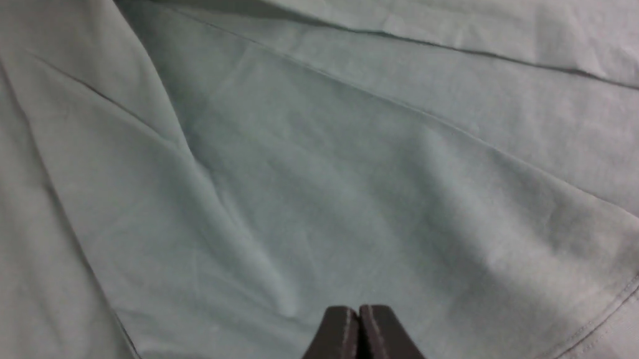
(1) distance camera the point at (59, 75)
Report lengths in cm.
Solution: 34.9
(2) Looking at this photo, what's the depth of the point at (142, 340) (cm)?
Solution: 27.9
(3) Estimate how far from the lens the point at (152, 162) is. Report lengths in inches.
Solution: 12.6
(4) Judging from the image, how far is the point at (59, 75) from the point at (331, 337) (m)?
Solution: 0.310
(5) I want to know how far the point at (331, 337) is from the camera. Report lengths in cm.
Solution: 9.7
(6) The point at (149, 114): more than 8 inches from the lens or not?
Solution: Yes.
